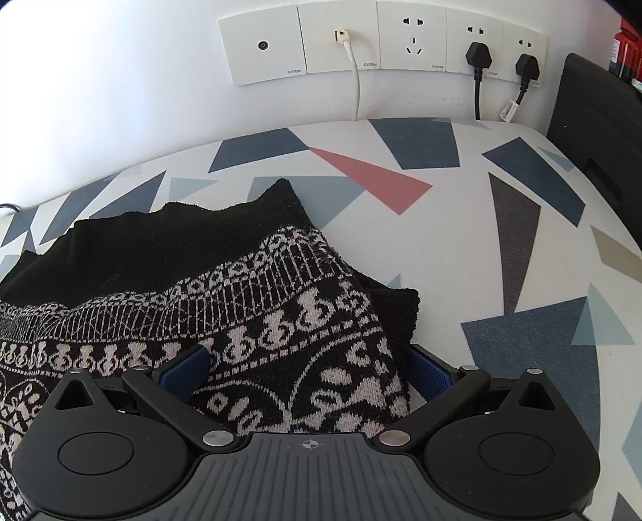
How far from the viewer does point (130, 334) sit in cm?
13.9

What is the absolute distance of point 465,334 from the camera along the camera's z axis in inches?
6.17

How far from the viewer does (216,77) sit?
0.29 metres

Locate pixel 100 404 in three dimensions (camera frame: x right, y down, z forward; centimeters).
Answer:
(-5.3, 3.3, 5.9)

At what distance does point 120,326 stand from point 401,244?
18.6 centimetres

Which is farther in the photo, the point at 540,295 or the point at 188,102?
the point at 188,102

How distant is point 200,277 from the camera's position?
163 mm

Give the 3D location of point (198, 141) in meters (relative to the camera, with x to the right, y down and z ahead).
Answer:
(-0.143, -0.178, 0.351)

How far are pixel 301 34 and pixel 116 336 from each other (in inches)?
13.32

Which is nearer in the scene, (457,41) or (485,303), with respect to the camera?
(485,303)

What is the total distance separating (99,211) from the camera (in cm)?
29.3

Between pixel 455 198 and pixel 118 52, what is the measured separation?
1.353ft

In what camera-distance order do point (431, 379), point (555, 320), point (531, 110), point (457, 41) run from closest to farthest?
point (431, 379)
point (555, 320)
point (457, 41)
point (531, 110)

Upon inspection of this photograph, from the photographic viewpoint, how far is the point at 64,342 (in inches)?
5.25

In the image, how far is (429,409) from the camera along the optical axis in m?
0.07

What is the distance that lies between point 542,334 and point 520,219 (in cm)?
10.9

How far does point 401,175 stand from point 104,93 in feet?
1.25

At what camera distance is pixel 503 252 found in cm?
18.8

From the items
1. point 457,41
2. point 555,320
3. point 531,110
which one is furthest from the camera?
point 531,110

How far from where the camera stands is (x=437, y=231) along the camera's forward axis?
207mm

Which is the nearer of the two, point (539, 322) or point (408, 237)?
point (539, 322)

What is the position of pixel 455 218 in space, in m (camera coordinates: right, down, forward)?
(0.117, -0.046, 0.213)

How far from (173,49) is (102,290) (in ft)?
0.94
